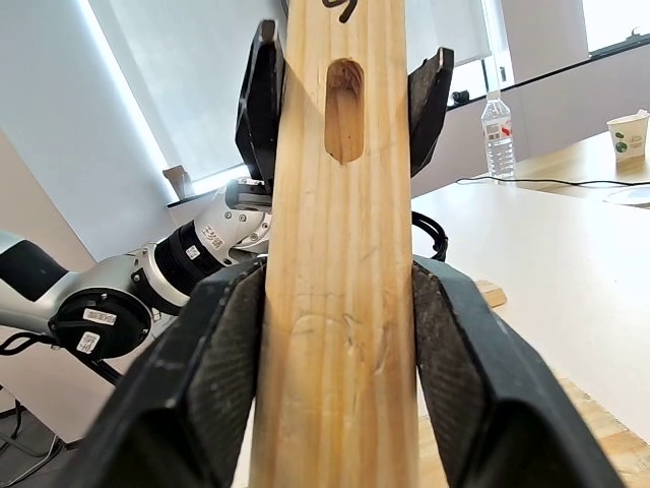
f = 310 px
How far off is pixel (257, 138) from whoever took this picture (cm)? ~11 cm
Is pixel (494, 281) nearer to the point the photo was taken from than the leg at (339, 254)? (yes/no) no
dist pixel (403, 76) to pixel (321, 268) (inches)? ~3 in
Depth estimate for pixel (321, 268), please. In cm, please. ~8 cm
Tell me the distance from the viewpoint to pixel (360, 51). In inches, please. ~4 in
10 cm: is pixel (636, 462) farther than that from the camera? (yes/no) yes
